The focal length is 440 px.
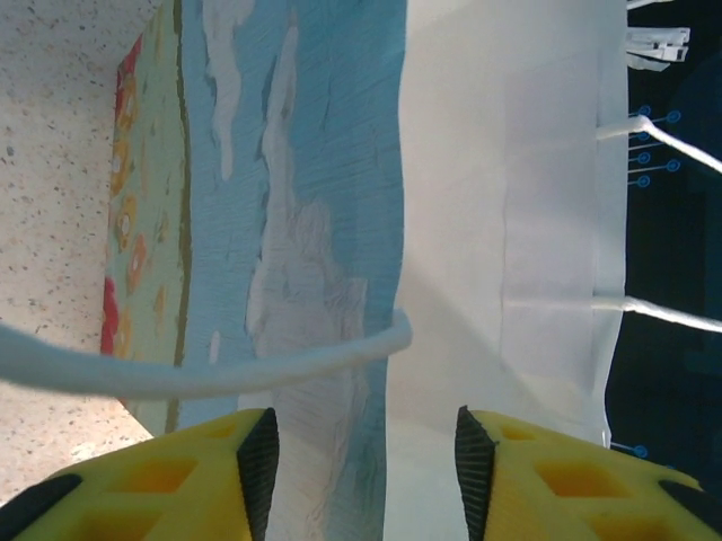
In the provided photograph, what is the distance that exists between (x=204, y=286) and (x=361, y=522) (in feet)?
0.326

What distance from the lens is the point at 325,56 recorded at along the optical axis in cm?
10.1

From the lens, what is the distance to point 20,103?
0.845 ft

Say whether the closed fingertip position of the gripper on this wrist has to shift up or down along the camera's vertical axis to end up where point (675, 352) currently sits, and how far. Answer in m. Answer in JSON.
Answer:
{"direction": "down", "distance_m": 0.090}

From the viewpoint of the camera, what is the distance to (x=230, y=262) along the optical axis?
0.457 feet

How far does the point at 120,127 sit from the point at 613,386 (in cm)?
77.2

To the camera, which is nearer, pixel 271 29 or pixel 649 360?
pixel 271 29

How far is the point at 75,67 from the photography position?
27.4 centimetres

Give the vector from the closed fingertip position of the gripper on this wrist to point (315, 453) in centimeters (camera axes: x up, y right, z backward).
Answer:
(-0.6, -1.1, -0.2)

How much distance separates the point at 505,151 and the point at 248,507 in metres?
0.171

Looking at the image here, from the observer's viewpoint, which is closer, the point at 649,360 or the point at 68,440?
the point at 68,440

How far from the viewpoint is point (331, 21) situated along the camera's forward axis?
9.9 cm

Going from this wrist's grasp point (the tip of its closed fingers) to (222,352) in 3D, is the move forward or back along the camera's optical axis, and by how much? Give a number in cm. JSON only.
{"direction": "forward", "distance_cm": 5.0}

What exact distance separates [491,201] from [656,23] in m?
0.712

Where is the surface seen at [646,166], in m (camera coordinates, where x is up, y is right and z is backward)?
(0.163, 0.449, -0.682)

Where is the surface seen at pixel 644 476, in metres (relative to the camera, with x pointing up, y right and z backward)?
(-0.029, 0.040, -0.062)

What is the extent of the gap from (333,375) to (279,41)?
0.089 meters

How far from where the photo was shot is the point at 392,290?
8.5 centimetres

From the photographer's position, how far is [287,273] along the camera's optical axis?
0.371 ft

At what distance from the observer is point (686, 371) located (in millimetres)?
643

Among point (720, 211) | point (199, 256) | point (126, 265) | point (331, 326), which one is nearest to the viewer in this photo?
point (331, 326)

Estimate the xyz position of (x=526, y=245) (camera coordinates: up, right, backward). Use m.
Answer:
(0.010, 0.070, -0.184)

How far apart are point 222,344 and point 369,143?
0.284ft

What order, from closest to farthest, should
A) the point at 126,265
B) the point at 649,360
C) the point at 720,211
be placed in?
the point at 126,265 → the point at 720,211 → the point at 649,360

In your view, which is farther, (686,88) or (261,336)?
(686,88)

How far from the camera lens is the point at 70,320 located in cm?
27.4

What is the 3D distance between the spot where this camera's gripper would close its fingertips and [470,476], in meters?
0.023
